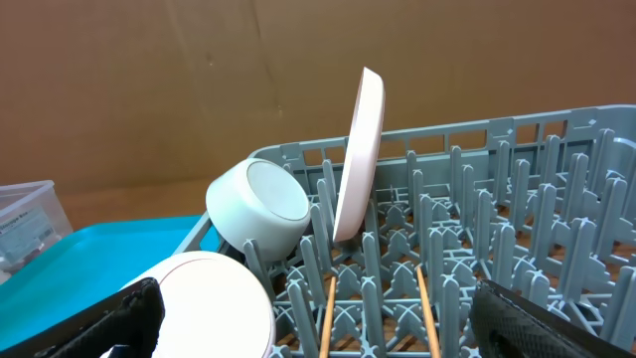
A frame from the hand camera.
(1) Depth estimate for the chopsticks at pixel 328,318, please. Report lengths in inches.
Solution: Approximately 11.2 inches
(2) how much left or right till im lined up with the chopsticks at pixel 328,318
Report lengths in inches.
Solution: 0.4 inches to the right
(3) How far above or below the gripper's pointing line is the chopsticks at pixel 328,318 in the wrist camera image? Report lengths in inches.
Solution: 6.3 inches down
